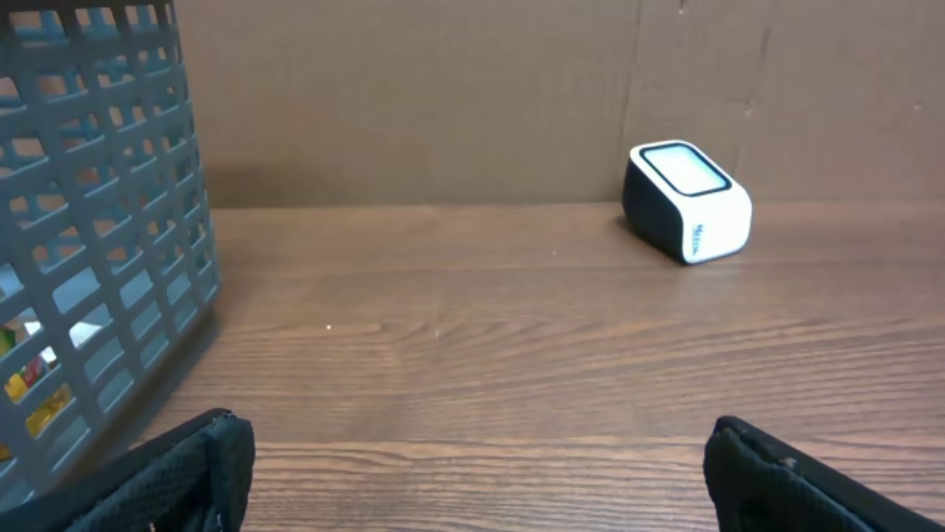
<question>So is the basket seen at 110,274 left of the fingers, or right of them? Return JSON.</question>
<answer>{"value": "left"}</answer>
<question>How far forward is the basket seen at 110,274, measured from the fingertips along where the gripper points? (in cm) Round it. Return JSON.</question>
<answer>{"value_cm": 16}</answer>
